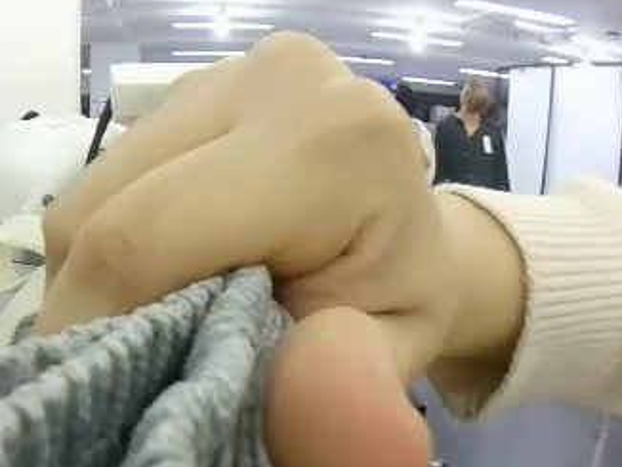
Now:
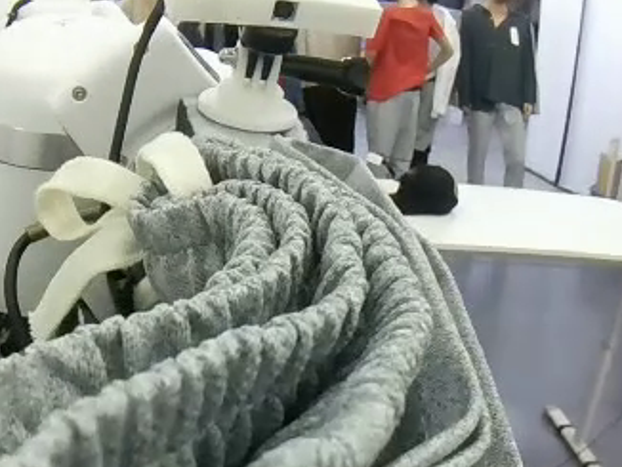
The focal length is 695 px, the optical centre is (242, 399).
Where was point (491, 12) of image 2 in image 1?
[464, 122]
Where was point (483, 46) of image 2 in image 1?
[458, 157]
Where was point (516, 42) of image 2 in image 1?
[488, 151]
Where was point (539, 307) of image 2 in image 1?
[523, 407]
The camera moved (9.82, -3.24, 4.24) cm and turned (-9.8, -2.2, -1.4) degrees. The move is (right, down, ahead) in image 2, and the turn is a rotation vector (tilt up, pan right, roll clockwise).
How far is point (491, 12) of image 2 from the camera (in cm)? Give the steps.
In image 1: (464, 122)
Lens distortion: too large to triangulate
Depth ≈ 352.5 cm
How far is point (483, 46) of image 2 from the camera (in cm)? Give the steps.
In image 1: (458, 157)
Lens distortion: too large to triangulate
Depth ≈ 361.0 cm
